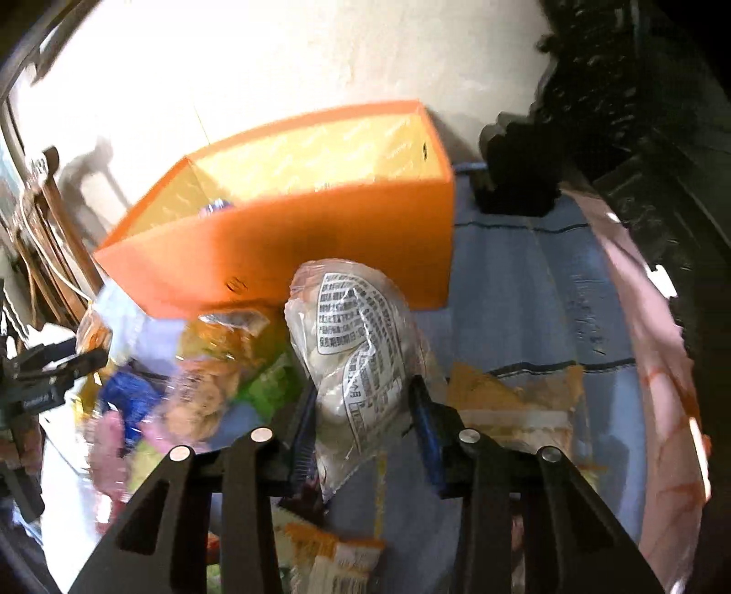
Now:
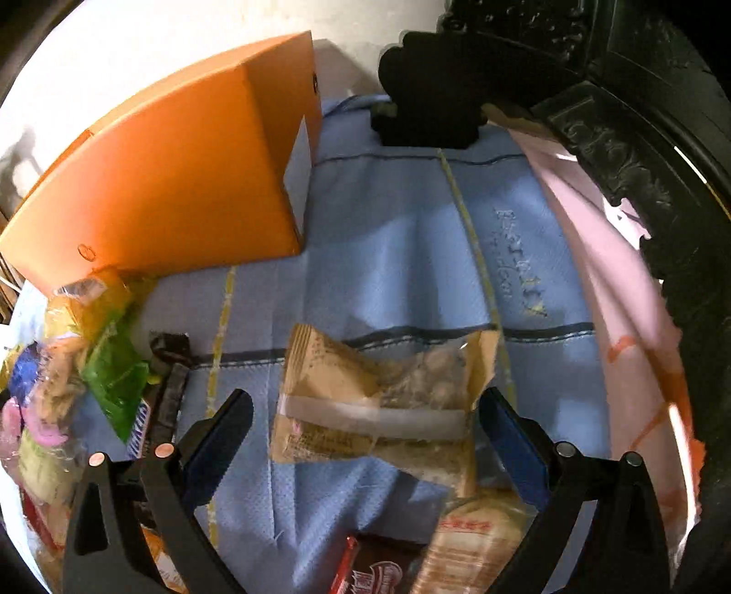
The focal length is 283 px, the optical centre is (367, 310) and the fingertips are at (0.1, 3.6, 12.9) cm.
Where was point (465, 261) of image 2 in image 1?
[555, 315]
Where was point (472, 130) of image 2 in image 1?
[549, 200]
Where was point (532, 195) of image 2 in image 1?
[595, 261]
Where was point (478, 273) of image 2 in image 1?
[563, 324]
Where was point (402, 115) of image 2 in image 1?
[498, 188]
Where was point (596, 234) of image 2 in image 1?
[640, 291]
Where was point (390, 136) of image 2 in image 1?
[487, 203]
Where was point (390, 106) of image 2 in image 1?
[487, 177]
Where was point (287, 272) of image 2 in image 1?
[437, 321]
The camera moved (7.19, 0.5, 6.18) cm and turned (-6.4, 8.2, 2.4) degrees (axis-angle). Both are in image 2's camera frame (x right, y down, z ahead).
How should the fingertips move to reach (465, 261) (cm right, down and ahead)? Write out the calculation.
Same point in image 1: (555, 315)
Lens distortion: too large to triangulate
Depth ≈ 16.9 cm
Right of the camera ≈ 6.2 cm
Down from the camera ≈ -3.1 cm
Offset = (right, down, depth) − fingertips = (6.2, -3.1, 16.9) − (0.1, 3.6, 12.9) = (6.1, -6.7, 4.0) cm
Is that point where the fingertips would close? no
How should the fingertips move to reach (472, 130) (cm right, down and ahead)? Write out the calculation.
Same point in image 1: (549, 200)
Lens distortion: too large to triangulate
Depth ≈ 21.6 cm
Right of the camera ≈ 10.0 cm
Down from the camera ≈ -17.2 cm
Offset = (right, down, depth) − fingertips = (10.0, -17.2, 21.6) − (0.1, 3.6, 12.9) = (9.9, -20.8, 8.7) cm
Is that point where the fingertips would close? no
